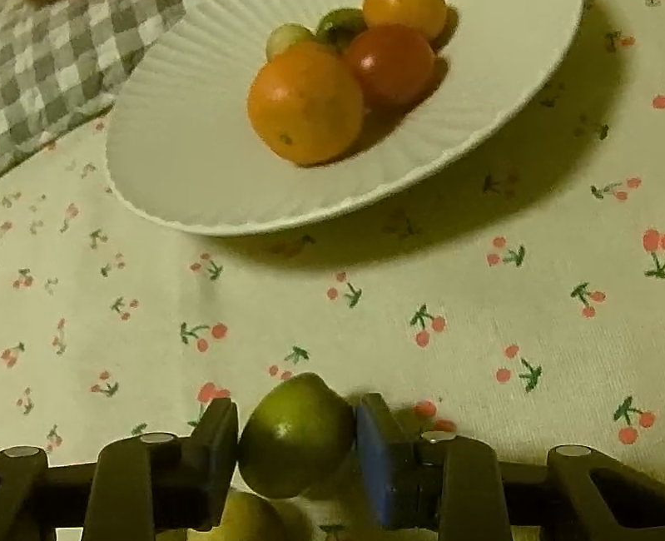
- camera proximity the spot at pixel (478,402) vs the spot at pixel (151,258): spot at pixel (478,402)
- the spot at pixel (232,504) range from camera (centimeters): 15.7
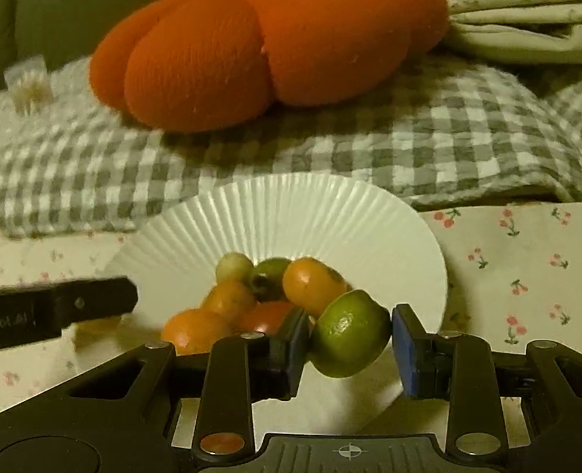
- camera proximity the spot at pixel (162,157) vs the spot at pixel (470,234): spot at pixel (470,234)
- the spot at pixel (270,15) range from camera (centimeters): 30.2
